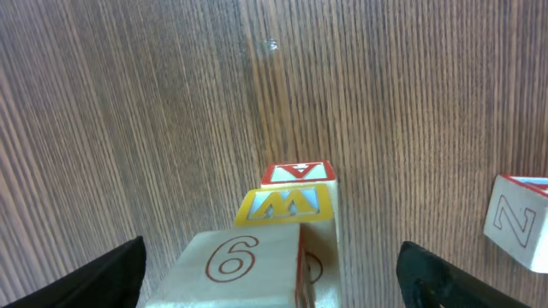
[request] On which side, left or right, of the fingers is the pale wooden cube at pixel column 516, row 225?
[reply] right
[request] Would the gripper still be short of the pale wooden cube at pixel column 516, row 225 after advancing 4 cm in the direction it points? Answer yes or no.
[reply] No.
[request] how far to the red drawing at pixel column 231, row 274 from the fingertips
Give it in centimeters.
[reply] 3.1
